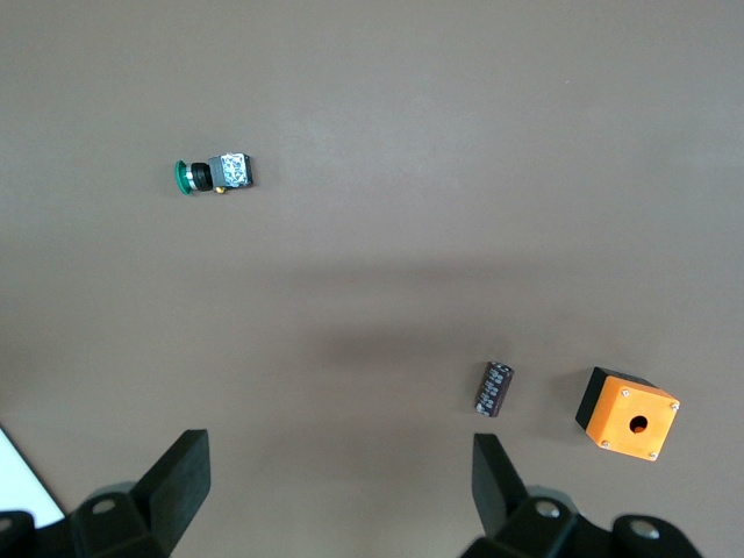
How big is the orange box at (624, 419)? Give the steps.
Real size ≈ 9.1 cm
Edge pixels: (613, 450), (640, 378)
Size in the image = √((640 - 613)² + (450 - 378)²) = 77 px
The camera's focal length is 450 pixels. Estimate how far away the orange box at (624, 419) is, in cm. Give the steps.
Distance from the camera = focal length · real size / size in the image = 450 · 9.1 / 77 = 53.2 cm
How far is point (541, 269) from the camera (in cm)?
53.8
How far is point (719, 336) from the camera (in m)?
0.55
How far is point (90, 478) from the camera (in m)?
0.59
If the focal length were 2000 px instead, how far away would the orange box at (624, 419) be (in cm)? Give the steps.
Distance from the camera = focal length · real size / size in the image = 2000 · 9.1 / 77 = 236.4 cm
